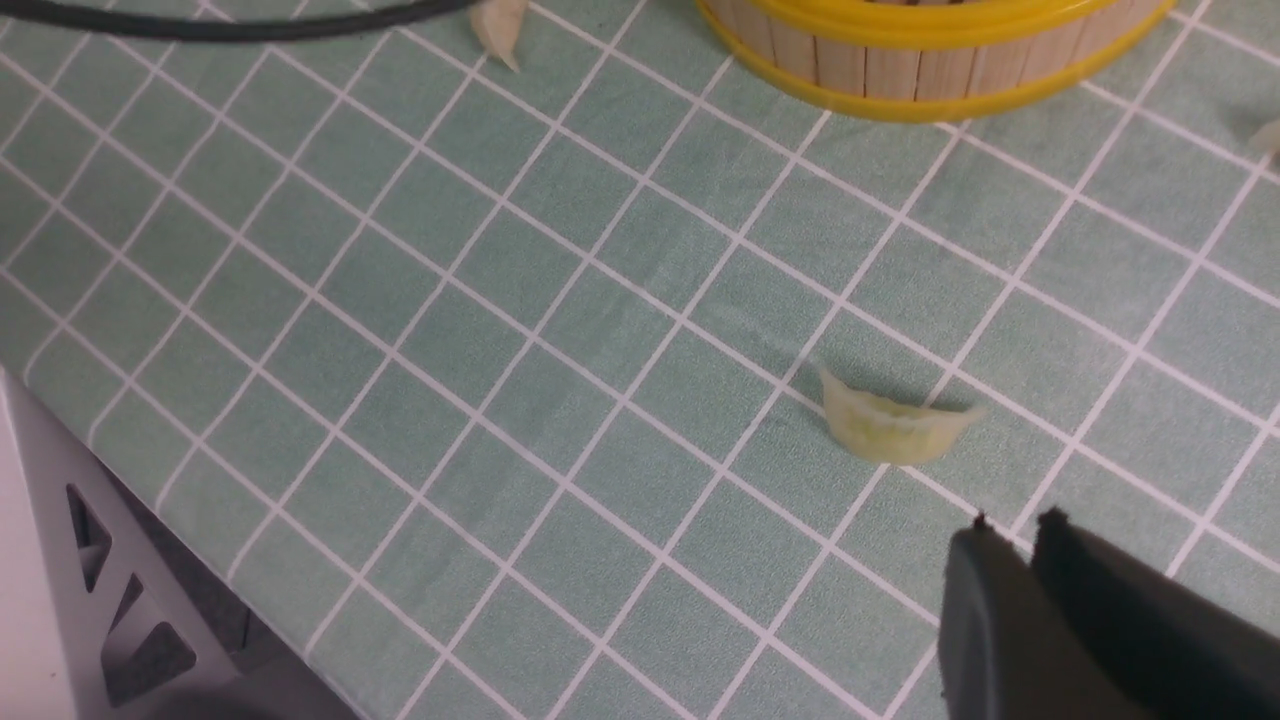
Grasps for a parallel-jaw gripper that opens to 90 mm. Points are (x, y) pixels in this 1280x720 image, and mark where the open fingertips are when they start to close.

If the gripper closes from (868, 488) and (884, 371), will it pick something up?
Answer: Yes

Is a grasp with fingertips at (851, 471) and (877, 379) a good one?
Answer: Yes

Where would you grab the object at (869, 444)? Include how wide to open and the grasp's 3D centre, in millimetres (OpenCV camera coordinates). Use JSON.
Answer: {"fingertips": [[869, 488], [901, 374]], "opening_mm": 44, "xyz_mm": [82, 20, 329]}

